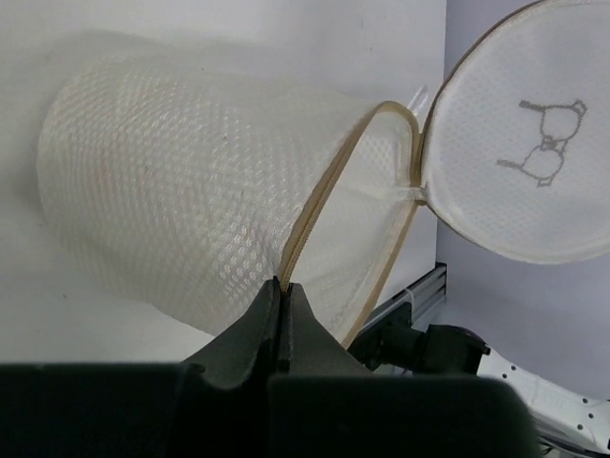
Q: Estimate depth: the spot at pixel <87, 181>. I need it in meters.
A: around 0.210 m
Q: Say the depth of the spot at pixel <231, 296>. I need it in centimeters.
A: around 16.7 cm
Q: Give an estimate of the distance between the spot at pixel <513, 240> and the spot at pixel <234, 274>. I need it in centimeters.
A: around 19.0 cm
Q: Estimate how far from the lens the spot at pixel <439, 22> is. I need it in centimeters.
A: around 72.5 cm
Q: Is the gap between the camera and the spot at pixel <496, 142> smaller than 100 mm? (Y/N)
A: N
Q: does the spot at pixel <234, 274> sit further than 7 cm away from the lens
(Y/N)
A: Y
